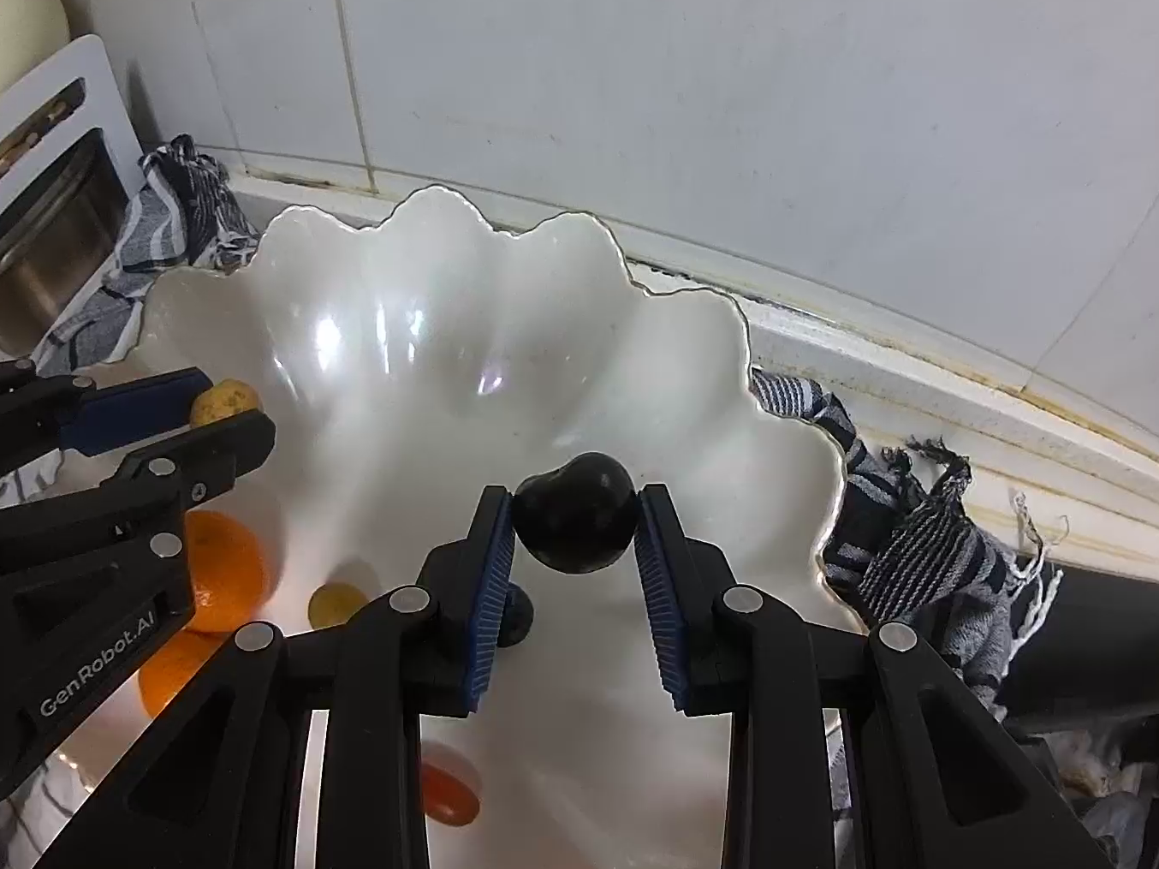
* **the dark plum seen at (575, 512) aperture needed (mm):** 28
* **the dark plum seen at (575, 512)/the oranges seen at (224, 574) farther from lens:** oranges
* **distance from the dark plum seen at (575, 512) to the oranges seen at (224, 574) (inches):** 4.8
